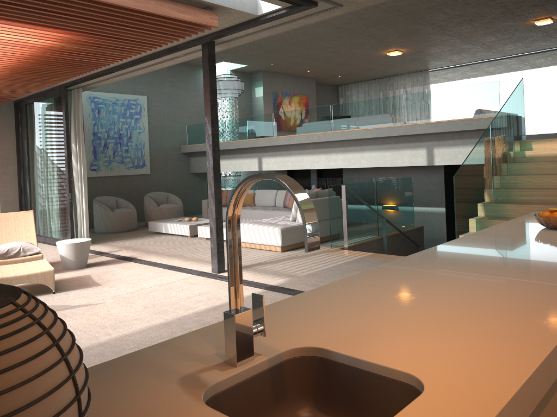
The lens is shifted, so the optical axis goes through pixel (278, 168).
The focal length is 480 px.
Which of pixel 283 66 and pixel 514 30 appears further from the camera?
pixel 283 66

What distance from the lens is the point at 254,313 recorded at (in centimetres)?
118

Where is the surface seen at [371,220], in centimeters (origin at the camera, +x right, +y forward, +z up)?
(162, 834, -90)

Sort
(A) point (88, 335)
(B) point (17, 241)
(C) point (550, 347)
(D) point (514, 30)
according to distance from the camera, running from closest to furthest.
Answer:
(C) point (550, 347)
(A) point (88, 335)
(B) point (17, 241)
(D) point (514, 30)

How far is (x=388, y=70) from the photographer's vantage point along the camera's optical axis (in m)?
16.0

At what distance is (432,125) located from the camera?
8.33 metres

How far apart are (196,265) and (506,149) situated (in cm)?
486

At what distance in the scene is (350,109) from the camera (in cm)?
974

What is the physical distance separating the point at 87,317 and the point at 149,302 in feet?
2.06

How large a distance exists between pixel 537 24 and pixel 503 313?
37.2 ft

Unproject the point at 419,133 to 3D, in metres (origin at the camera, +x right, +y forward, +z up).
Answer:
(2.49, 8.51, 0.61)

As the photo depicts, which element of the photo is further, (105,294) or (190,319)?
(105,294)

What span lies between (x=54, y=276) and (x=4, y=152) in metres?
5.87

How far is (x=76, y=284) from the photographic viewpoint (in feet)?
19.4

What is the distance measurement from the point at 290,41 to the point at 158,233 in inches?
216

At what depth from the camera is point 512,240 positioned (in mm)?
2522

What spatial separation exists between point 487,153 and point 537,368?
607 cm

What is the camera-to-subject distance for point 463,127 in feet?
26.1

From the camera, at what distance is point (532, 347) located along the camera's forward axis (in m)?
1.13

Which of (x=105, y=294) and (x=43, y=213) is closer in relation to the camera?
(x=105, y=294)

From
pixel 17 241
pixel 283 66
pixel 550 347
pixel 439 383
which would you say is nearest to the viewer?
pixel 439 383

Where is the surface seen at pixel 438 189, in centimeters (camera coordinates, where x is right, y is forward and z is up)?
(345, 1035, -46)

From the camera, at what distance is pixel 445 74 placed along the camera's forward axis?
1733 cm
